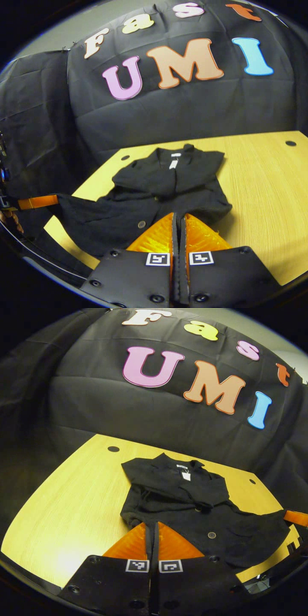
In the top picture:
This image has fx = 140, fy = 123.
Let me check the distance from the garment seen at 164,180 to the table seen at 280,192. Approximately 33.2 cm.
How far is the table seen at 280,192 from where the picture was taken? I'd estimate 23.3 cm.
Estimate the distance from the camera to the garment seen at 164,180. Roughly 41.1 cm.
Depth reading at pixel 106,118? Roughly 96.7 cm from the viewpoint.
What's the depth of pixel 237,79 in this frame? That's 52.9 cm.
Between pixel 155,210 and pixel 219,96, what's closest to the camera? The nearer one is pixel 155,210.
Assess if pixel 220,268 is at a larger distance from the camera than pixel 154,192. No
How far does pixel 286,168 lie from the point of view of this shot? It's about 29.2 cm away.
